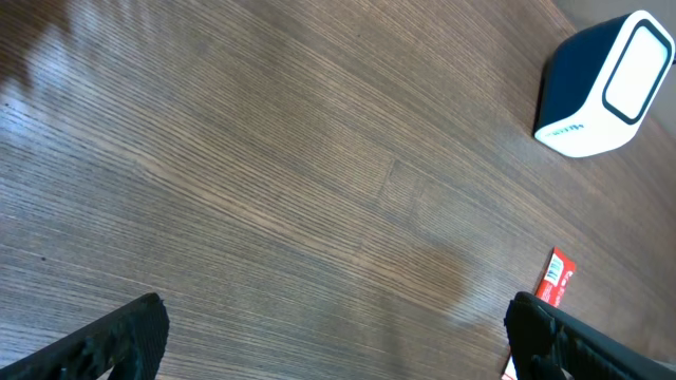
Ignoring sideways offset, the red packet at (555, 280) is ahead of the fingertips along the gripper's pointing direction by 22.7 centimetres.
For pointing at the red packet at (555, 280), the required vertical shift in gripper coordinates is down.
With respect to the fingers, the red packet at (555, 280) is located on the right.
